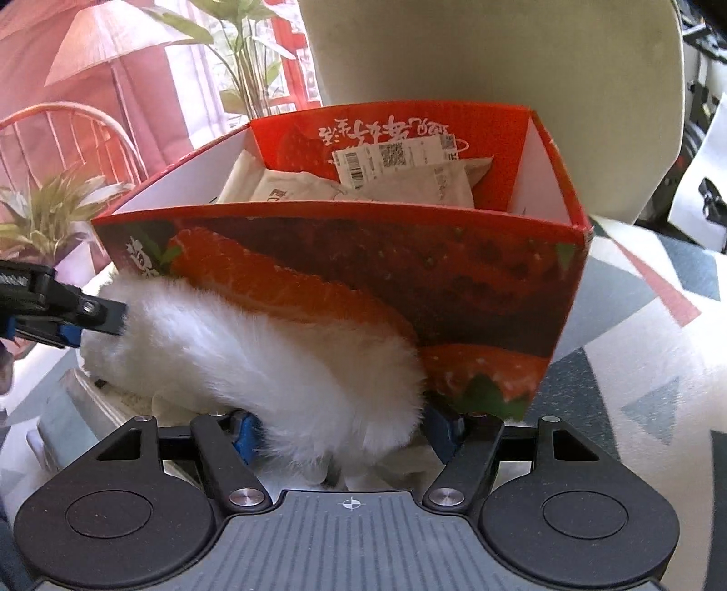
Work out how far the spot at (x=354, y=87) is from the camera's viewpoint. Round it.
34cm
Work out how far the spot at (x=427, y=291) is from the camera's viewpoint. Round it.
13cm
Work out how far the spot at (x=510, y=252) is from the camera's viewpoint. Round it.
10cm
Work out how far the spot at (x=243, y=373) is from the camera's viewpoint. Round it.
12cm
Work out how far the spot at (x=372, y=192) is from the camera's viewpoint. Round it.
33cm
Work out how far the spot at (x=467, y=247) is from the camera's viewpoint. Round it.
10cm
